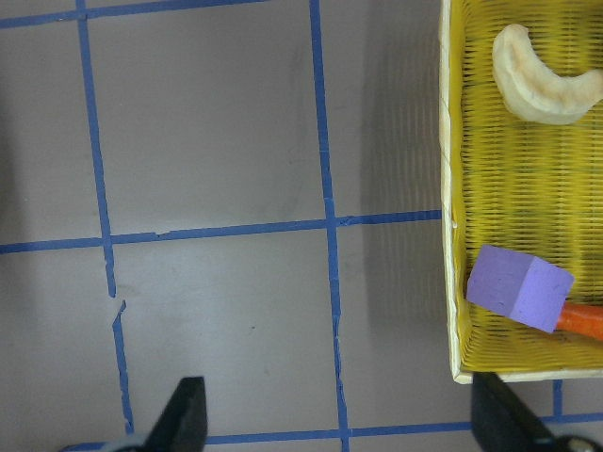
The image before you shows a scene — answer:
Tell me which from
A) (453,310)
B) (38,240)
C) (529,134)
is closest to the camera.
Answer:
(453,310)

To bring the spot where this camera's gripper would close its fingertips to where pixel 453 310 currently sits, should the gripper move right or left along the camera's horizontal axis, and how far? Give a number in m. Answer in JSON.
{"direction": "right", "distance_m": 0.125}

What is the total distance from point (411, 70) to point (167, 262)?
329 mm

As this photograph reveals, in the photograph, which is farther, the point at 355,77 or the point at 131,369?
the point at 131,369

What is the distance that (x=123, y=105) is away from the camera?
0.462 m

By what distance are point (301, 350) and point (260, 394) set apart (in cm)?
6.9

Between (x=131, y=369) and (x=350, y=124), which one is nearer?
(x=350, y=124)

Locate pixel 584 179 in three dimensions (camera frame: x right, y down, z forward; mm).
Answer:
(292, -50, 452)

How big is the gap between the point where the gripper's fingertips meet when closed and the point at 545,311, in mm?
309

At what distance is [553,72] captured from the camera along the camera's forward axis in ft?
1.359

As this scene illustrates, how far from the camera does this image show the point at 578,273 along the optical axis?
46.1 centimetres

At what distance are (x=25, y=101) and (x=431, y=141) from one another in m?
0.432

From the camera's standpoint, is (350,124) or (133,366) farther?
(133,366)

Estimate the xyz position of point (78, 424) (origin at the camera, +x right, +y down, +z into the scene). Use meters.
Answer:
(-0.258, 0.227, 0.502)

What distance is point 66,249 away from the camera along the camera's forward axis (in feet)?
1.577

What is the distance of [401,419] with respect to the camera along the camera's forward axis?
1.602 feet

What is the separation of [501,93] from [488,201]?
0.359ft

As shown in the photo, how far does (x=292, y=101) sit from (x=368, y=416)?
355 mm

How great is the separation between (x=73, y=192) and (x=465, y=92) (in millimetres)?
427

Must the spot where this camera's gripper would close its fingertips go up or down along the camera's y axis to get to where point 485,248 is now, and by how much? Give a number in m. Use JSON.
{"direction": "up", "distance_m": 0.038}

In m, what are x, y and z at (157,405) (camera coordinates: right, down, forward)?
(-0.164, 0.202, 0.496)

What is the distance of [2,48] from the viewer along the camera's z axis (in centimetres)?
46.0

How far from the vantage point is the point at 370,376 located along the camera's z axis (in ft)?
1.588

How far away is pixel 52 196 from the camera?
0.475 metres

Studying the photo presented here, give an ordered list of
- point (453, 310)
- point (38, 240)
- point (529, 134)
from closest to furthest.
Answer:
point (453, 310)
point (529, 134)
point (38, 240)

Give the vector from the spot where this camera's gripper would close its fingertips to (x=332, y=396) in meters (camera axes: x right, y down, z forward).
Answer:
(0.021, 0.132, 0.327)

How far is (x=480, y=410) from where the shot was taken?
13.8 cm
